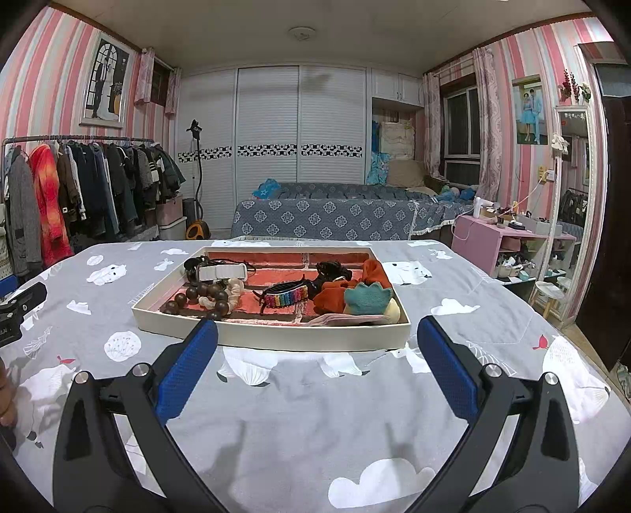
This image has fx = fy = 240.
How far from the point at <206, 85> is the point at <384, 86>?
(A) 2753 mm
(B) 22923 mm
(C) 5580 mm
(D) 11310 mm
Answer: A
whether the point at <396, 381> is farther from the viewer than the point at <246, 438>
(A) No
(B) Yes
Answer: B
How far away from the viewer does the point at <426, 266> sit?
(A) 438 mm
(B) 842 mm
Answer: A
